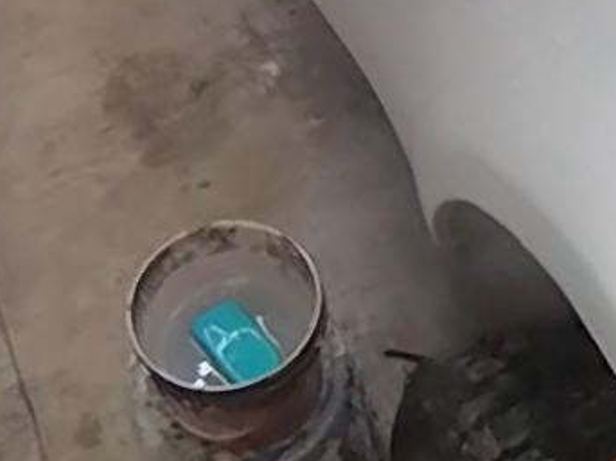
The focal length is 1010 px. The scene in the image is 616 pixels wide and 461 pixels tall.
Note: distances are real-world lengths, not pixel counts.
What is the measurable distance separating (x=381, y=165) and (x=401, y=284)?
0.907 feet

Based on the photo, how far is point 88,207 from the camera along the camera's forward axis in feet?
6.737

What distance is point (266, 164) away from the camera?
2.090 m

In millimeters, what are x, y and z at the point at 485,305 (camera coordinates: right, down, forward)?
(321, 136, 1802)

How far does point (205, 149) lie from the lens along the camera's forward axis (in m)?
2.122

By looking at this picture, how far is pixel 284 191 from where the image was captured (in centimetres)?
207.0

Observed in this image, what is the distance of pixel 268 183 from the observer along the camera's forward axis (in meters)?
2.079

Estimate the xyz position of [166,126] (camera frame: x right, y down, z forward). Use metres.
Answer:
(-0.301, -0.222, 2.172)

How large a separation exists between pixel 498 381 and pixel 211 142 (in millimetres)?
1295

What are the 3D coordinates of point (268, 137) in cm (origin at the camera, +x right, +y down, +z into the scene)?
(-8.2, -19.6, 212.4)

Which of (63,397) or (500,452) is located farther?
(63,397)

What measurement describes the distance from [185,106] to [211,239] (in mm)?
1093

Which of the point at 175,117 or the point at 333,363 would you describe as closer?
the point at 333,363

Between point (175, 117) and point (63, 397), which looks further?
point (175, 117)

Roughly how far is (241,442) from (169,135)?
1154 mm

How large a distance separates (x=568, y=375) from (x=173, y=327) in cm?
48.3

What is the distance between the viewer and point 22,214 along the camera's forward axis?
6.810ft

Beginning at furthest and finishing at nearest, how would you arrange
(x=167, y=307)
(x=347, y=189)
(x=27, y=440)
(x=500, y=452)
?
(x=347, y=189), (x=27, y=440), (x=167, y=307), (x=500, y=452)

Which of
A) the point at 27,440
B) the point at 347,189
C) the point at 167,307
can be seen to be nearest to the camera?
the point at 167,307

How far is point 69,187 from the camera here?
2.108 m

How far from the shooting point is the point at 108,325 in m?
1.914

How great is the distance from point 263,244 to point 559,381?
1.229ft

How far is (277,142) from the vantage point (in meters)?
2.126
